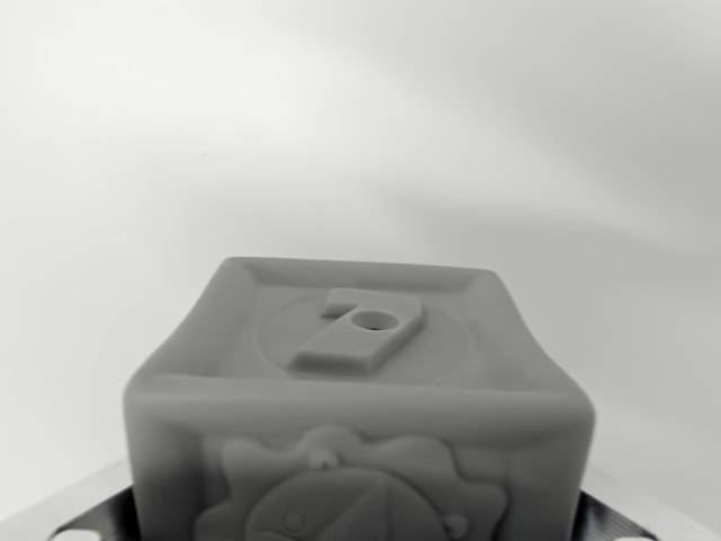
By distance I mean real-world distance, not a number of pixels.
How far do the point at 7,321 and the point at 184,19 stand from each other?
126 millimetres

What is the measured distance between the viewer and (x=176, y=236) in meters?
0.202

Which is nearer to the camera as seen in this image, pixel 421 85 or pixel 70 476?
pixel 421 85

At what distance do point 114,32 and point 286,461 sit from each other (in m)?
0.166

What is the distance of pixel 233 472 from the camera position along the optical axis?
7.5cm

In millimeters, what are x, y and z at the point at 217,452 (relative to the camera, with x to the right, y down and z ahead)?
(-19, 23, 74)

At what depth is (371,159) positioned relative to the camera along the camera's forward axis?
0.194 metres

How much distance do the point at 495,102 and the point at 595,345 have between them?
9.5 centimetres

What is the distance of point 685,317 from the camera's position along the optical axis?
0.208 meters

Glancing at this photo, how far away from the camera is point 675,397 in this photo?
0.709 ft

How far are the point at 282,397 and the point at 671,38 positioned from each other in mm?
179

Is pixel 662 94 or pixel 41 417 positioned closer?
pixel 662 94

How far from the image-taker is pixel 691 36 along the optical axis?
0.600ft

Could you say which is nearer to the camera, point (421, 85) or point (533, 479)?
point (533, 479)

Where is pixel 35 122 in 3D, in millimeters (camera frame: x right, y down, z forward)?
(-111, -50, 191)

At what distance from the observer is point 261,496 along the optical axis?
2.99 inches

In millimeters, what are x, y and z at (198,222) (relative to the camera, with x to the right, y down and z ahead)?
(-60, -17, 200)

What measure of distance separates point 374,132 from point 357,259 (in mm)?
44

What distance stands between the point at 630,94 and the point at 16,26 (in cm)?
20.0

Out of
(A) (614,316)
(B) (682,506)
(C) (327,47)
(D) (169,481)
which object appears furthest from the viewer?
(B) (682,506)

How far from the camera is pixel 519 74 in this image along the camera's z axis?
0.612ft

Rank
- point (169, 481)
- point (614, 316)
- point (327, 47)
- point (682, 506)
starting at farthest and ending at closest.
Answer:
point (682, 506) → point (614, 316) → point (327, 47) → point (169, 481)

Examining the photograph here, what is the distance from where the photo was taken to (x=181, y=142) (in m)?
0.193
